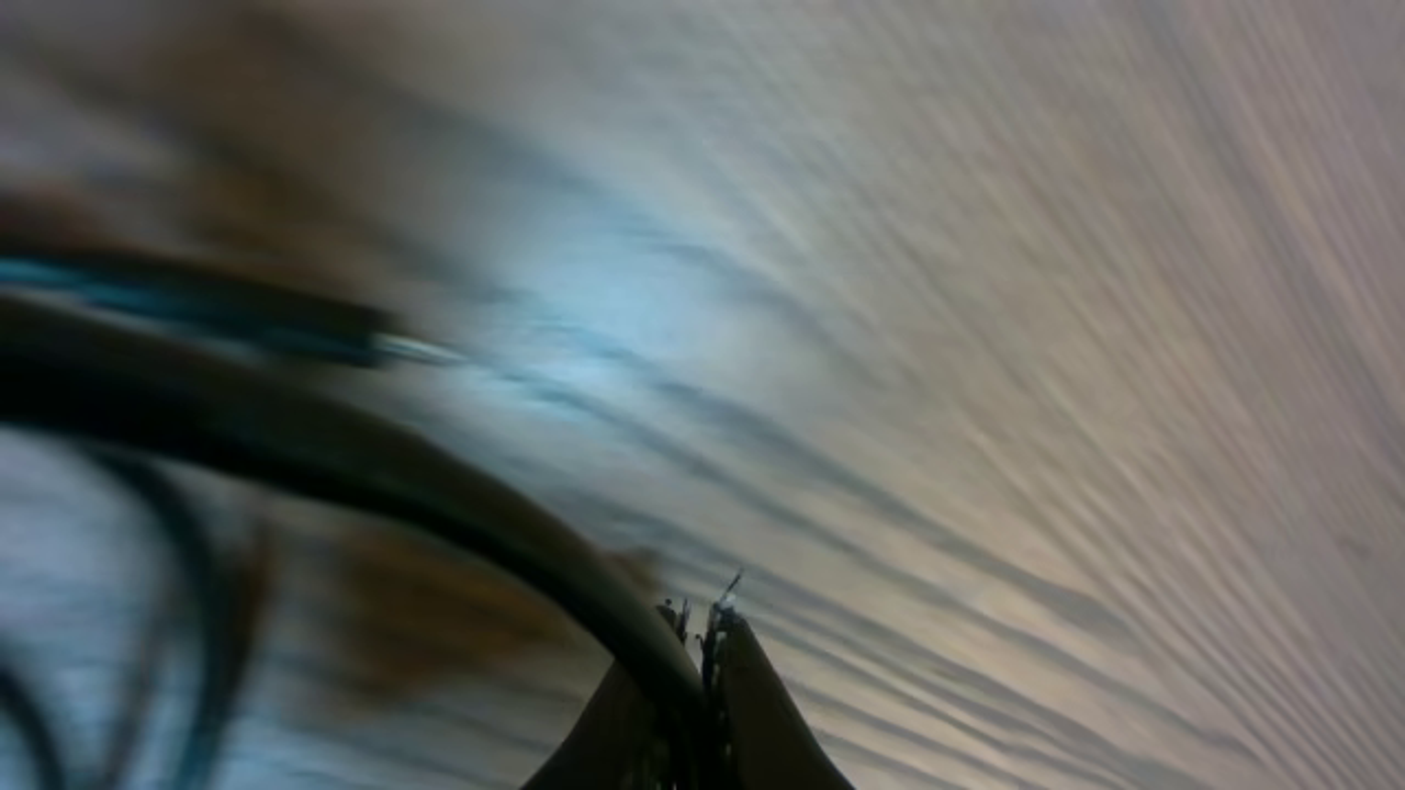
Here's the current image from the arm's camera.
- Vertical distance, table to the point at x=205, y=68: 0 cm
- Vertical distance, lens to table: 10 cm
